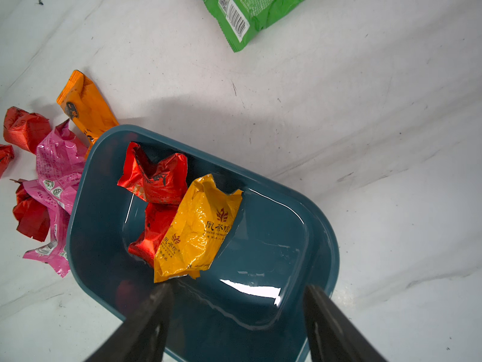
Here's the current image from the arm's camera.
Across the image, toward the green snack packet, which way does the red sachet at column 27, row 127 need to go? Left or right? right
Which of the smoother yellow sachet at column 201, row 224 and the red bag at column 159, row 214 is the more distant one from the gripper's fingertips? red bag
Relative to where the red sachet at column 27, row 127 is in the frame, is the red bag at column 159, row 214 up or down? down
Look at the smoother yellow sachet at column 201, row 224. Is the red sachet at column 27, row 127 farther from the camera than that, or closer? farther
Which vertical direction in the image leads the gripper away from the green snack packet? down
Looking at this image, if the gripper moves 7 cm forward, will the fingertips travel beyond the green snack packet? No
